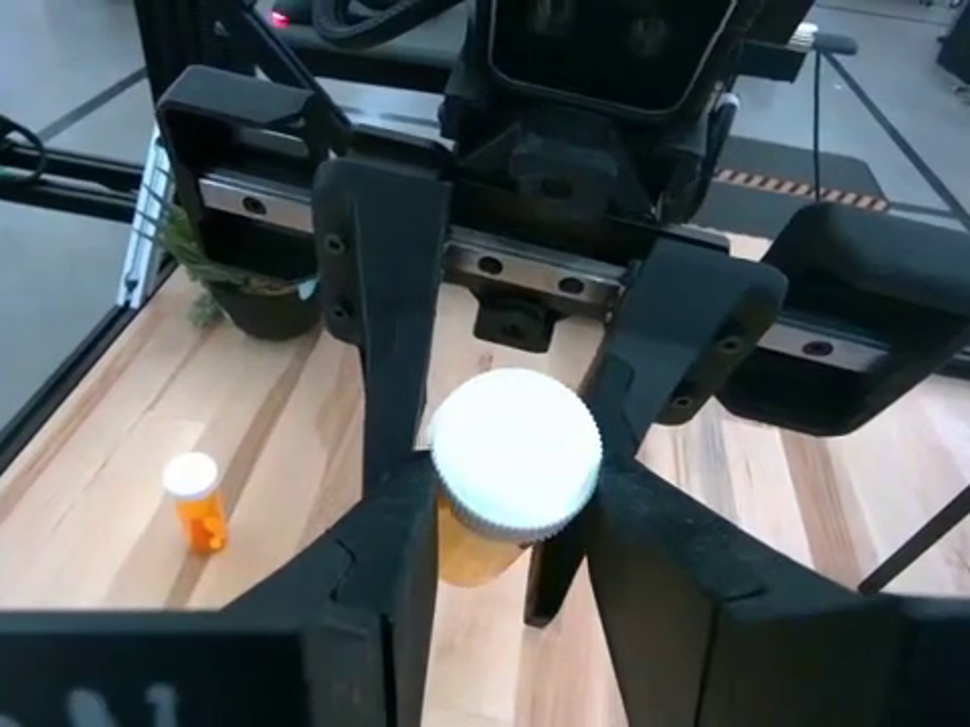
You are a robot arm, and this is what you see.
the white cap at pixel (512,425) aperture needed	2.5 centimetres
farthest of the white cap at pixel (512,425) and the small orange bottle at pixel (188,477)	the small orange bottle
